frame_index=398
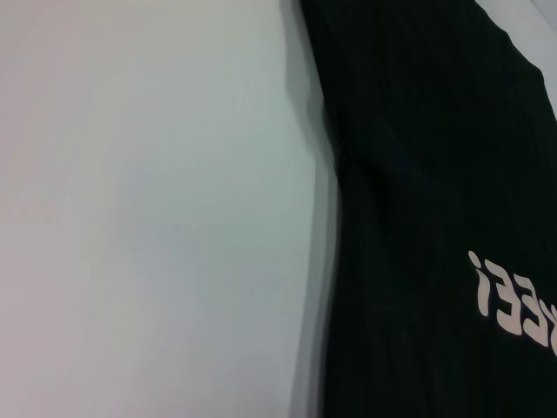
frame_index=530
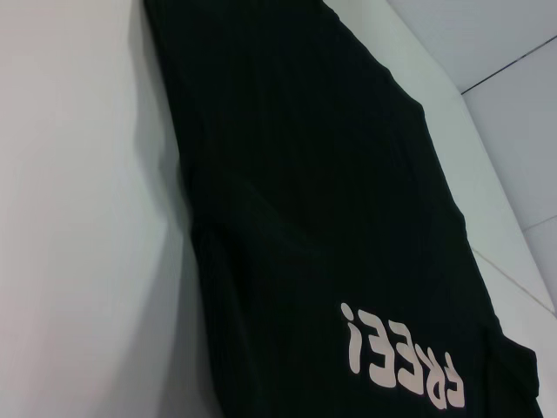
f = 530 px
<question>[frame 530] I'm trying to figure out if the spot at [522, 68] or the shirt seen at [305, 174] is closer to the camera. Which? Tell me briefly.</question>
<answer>Closer: the shirt seen at [305, 174]</answer>
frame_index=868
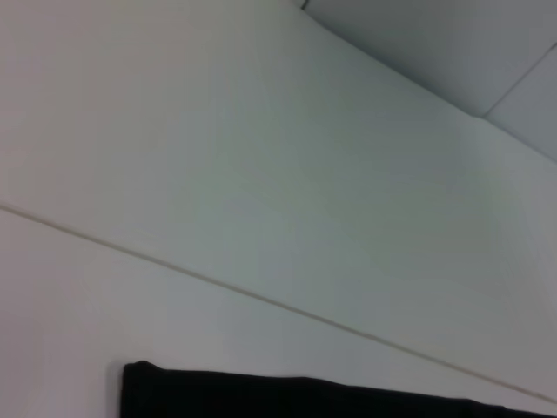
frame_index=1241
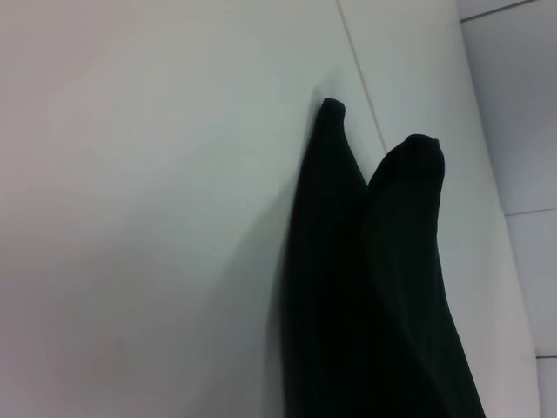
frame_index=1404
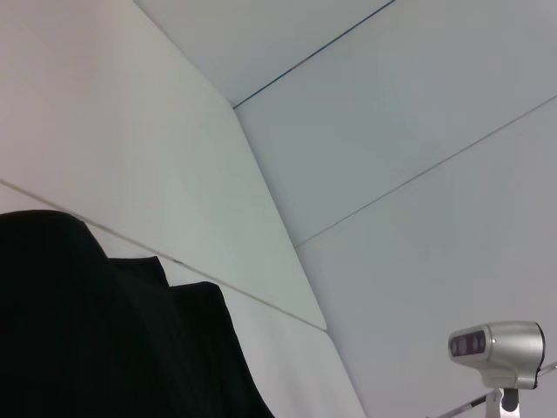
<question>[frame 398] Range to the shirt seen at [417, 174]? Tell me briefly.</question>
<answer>Roughly 35.7 centimeters.</answer>
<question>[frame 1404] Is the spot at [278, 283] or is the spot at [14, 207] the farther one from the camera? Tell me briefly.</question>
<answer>Looks like the spot at [278, 283].</answer>
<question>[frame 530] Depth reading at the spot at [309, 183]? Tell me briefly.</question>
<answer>It's about 41.1 centimeters away.</answer>
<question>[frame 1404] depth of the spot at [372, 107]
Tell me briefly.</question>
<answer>It's about 106.2 centimeters away.</answer>
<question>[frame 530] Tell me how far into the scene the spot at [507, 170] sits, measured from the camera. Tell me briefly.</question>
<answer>Approximately 112.2 centimeters.</answer>
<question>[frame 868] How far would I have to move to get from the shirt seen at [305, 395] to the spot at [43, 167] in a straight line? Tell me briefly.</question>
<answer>About 20.5 centimeters apart.</answer>
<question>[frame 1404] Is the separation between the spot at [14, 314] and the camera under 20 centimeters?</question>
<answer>No.</answer>
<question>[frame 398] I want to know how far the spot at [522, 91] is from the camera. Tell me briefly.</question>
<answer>Approximately 66.8 centimeters.</answer>
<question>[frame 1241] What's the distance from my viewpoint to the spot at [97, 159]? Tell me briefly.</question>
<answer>I'd say 13.2 centimeters.</answer>
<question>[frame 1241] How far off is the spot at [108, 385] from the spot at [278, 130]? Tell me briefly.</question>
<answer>Roughly 13.3 centimeters.</answer>
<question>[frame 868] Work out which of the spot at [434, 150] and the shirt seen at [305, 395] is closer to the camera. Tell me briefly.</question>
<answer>Going with the shirt seen at [305, 395].</answer>
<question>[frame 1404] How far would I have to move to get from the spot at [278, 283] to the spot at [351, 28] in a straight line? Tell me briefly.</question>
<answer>About 59.3 centimeters apart.</answer>
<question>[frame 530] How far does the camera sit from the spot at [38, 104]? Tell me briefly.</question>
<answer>Around 23.8 centimeters.</answer>
